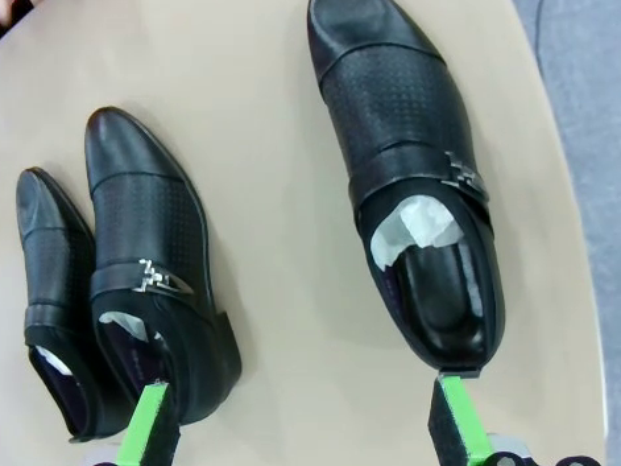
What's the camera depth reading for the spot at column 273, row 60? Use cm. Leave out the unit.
35.4
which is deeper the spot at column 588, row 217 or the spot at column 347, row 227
spot at column 588, row 217
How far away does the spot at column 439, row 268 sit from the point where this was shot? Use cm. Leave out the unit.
29.4
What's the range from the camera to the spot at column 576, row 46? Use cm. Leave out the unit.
102.2
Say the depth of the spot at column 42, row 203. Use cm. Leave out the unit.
41.3
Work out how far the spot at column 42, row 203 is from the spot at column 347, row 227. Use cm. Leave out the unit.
29.1
